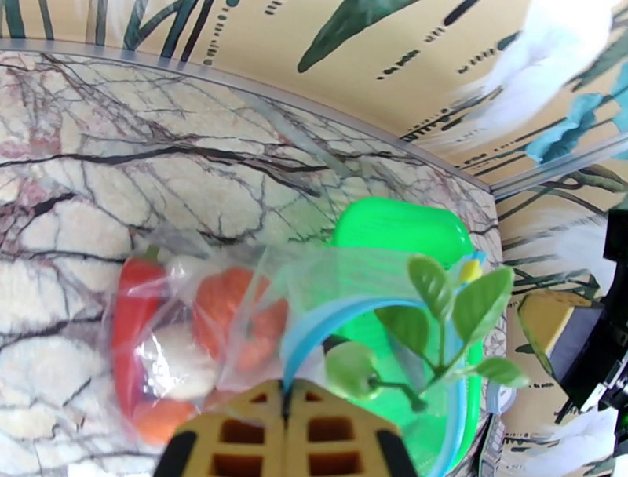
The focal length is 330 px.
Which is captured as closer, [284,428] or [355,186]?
[284,428]

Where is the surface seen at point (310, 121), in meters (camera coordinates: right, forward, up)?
(0.026, 0.446, 0.158)

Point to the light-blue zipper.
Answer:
(314, 329)

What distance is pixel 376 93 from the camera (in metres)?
0.45

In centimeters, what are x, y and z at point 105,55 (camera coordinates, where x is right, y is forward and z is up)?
(-24.2, 32.6, 23.2)

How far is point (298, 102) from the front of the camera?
44.5 cm

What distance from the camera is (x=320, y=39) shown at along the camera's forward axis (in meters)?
0.35

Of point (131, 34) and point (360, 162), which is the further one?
point (360, 162)

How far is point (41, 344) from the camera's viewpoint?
0.23m

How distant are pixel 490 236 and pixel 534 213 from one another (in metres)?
0.20

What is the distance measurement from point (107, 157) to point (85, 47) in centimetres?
18.1

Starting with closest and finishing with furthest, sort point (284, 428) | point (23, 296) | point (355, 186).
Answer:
1. point (284, 428)
2. point (23, 296)
3. point (355, 186)

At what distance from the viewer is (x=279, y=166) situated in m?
0.40

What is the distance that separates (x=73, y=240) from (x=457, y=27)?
50.1 cm

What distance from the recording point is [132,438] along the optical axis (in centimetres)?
24.4

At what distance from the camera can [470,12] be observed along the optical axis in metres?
0.28

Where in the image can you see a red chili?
[133, 314]

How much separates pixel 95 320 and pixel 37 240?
0.340 feet

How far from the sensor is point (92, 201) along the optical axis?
29.5 centimetres
